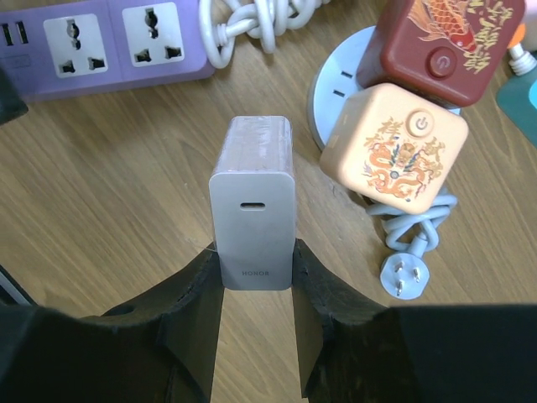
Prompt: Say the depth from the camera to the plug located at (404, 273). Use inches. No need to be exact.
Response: It's 10in away.

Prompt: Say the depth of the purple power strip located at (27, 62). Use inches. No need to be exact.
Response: It's 8in away.

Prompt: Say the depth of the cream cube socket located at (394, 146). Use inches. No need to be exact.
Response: It's 6in away.

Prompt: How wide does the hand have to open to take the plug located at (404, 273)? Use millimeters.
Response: Approximately 35mm.

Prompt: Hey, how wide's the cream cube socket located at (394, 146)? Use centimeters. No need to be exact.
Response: About 7cm, judging by the image.

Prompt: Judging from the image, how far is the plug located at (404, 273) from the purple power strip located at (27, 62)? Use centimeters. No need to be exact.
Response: It's about 30cm.

